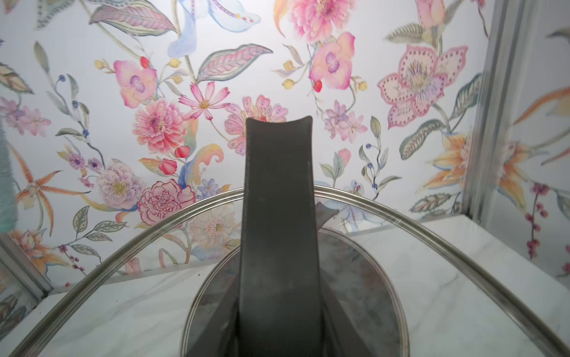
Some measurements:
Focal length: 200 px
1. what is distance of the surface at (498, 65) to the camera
~38 centimeters.
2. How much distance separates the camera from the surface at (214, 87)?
~41 centimeters.
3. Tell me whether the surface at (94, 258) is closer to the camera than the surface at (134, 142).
No.
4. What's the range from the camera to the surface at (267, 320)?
~6 centimeters.
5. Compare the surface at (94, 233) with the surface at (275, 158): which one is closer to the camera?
The surface at (275, 158).
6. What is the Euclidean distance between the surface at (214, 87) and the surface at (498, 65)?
~56 centimeters.
